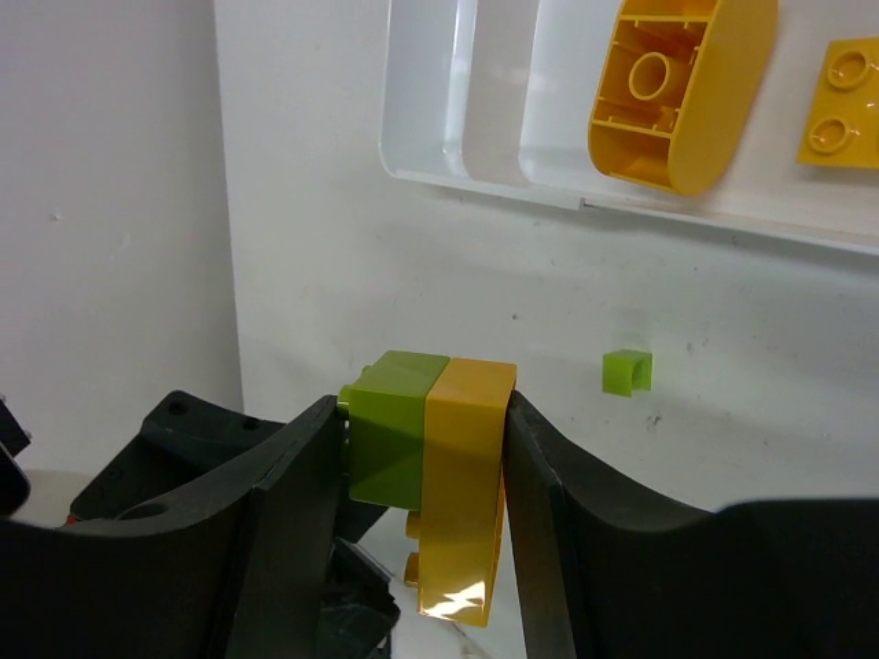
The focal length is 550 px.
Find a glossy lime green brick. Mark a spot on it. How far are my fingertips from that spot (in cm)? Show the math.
Where the fingertips would meet: at (423, 403), depth ≈ 14.9 cm
Glossy lime green brick: at (392, 419), depth ≈ 13.0 cm
Forward = object depth − fingertip depth = 13.0 − 14.9 = -1.9 cm
Right of the fingertips ≈ -0.7 cm
Down from the fingertips ≈ 0.1 cm
Distance = √(forward² + right² + down²) = √((-1.9)² + (-0.7)² + 0.1²) = 2.0 cm
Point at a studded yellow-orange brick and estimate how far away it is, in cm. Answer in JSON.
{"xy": [466, 468], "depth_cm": 13.0}
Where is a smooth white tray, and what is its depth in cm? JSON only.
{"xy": [481, 96], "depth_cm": 23.0}
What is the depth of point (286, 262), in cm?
50.3
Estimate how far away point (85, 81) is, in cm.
57.9
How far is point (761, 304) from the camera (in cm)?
18.4
